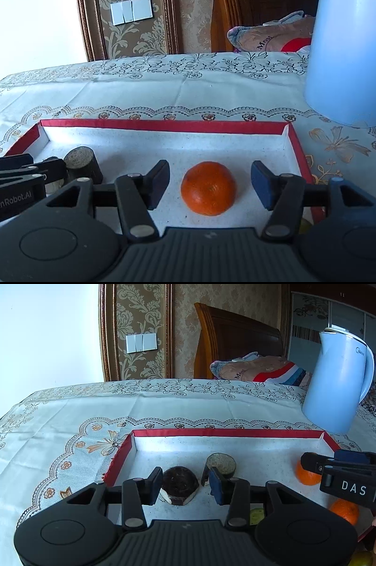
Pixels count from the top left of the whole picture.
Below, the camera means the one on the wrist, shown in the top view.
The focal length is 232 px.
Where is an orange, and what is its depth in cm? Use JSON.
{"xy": [208, 188], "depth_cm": 16.4}
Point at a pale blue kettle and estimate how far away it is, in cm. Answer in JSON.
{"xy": [356, 44], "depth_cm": 23.8}
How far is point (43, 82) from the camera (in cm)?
46.4
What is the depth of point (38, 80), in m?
0.502
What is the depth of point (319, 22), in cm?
27.6
